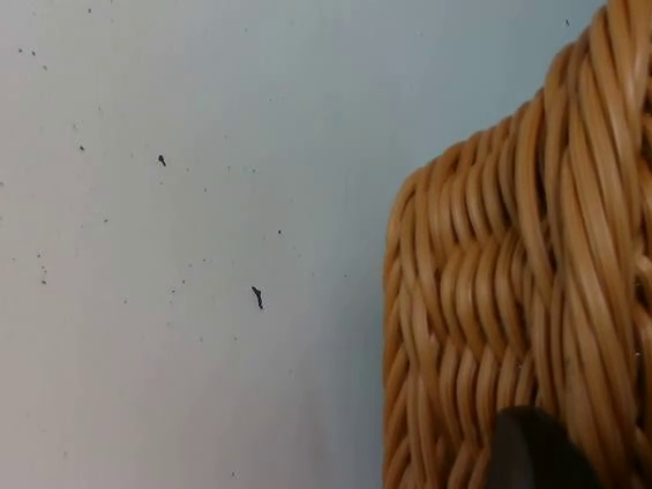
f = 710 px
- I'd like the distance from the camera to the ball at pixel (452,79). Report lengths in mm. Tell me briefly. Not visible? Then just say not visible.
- not visible
- Tell me how far into the scene the speckled table at pixel (152,240) sits, measured from the camera. Report lengths in mm. Answer in a sentence. Not visible? Then just say not visible.
- The z-distance from the camera to the speckled table at pixel (152,240) is 240 mm.
- Locate the basket and estimate the distance from the camera (mm). Not visible? Then just say not visible.
- (545,286), 126 mm
